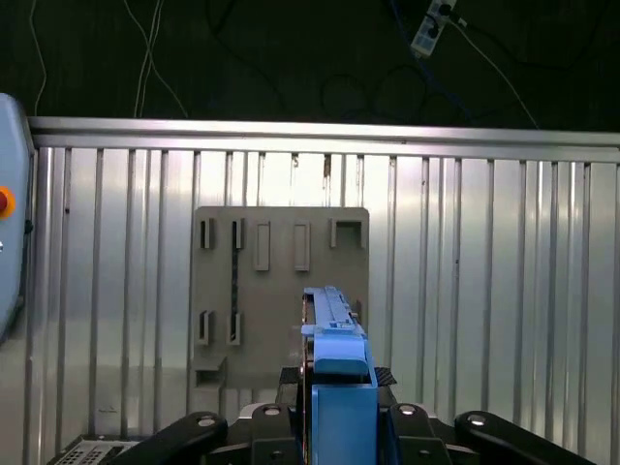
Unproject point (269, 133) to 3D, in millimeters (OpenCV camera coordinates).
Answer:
(-46, -127, 470)

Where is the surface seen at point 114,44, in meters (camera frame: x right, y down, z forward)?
(-0.672, -0.672, 1.326)

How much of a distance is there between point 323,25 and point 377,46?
200 mm

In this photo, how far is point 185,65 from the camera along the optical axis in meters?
1.318

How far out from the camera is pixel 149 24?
1323 millimetres

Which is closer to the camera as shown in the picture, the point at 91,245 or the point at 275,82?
the point at 91,245

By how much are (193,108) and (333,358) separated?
1348mm

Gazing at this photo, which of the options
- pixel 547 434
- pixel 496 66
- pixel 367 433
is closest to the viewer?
pixel 367 433

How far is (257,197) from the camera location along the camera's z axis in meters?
0.469

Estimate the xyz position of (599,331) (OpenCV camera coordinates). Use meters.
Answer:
(0.356, 0.116, 0.464)

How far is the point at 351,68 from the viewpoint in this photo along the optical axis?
4.284 ft

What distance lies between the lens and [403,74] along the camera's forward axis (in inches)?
51.34

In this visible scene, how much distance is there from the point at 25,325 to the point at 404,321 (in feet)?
1.523

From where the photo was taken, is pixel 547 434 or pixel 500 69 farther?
pixel 500 69

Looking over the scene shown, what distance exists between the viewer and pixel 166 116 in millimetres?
1319

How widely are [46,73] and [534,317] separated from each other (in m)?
1.613

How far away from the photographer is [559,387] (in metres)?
0.464

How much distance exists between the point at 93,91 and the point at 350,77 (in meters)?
0.891

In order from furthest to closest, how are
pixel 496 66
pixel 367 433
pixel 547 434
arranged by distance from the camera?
1. pixel 496 66
2. pixel 547 434
3. pixel 367 433

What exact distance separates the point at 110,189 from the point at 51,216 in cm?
8.1

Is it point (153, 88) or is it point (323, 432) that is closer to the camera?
point (323, 432)

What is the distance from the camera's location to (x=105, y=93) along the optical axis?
1.323 meters

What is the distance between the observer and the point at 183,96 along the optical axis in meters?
1.318
